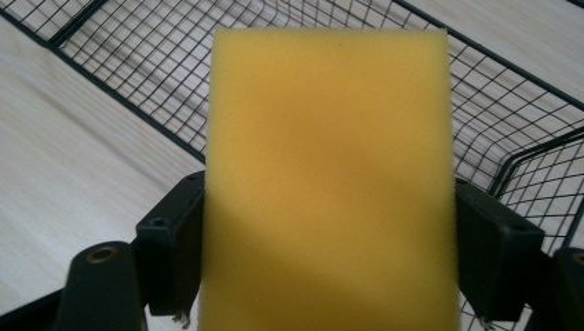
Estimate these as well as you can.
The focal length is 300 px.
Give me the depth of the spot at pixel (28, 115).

around 0.239 m

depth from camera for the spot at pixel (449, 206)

around 0.078 m

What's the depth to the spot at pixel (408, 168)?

around 0.077 m

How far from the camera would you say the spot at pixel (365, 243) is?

around 0.076 m

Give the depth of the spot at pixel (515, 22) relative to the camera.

around 0.263 m

